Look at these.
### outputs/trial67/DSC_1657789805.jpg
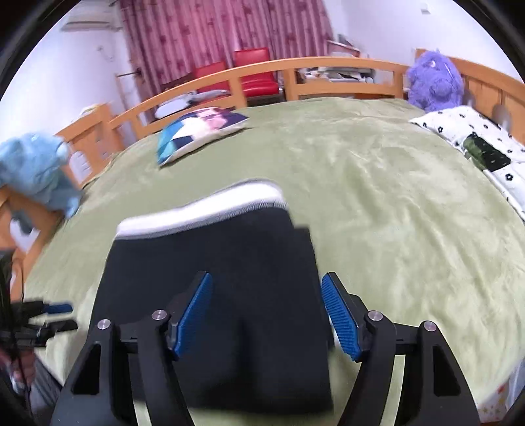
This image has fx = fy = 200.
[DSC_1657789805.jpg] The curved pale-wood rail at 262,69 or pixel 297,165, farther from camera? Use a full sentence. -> Of the curved pale-wood rail at 262,69 and pixel 297,165, the one sitting further away is the curved pale-wood rail at 262,69.
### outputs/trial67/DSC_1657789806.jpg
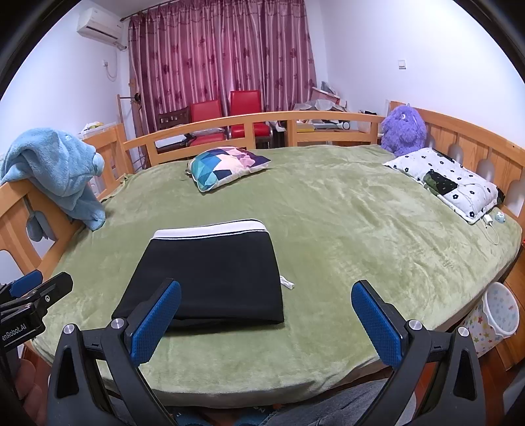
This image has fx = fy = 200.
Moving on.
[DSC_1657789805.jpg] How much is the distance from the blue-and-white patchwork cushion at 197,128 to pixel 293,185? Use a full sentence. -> The segment joining the blue-and-white patchwork cushion at 197,128 and pixel 293,185 has a length of 446 mm.
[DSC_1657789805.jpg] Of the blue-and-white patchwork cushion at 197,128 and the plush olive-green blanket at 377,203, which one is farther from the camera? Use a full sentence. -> Of the plush olive-green blanket at 377,203 and the blue-and-white patchwork cushion at 197,128, the more remote from the camera is the blue-and-white patchwork cushion.
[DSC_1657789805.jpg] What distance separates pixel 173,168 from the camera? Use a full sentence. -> Pixel 173,168 has a depth from the camera of 576 mm.
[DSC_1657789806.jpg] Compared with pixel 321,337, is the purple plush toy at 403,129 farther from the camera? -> Yes
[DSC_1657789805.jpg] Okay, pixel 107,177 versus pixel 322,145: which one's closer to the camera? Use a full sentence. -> Of the two, pixel 107,177 and pixel 322,145, the one nearest the camera is pixel 322,145.
